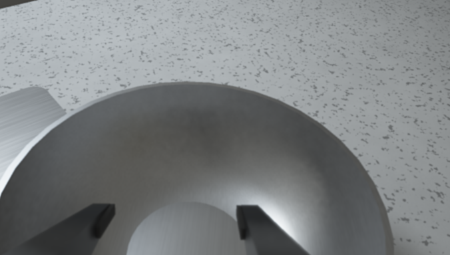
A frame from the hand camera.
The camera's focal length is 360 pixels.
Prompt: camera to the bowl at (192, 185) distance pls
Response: Maybe 0.217 m.

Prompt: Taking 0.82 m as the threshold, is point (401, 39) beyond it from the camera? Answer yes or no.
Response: No.

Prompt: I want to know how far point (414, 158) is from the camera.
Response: Maybe 0.262 m.

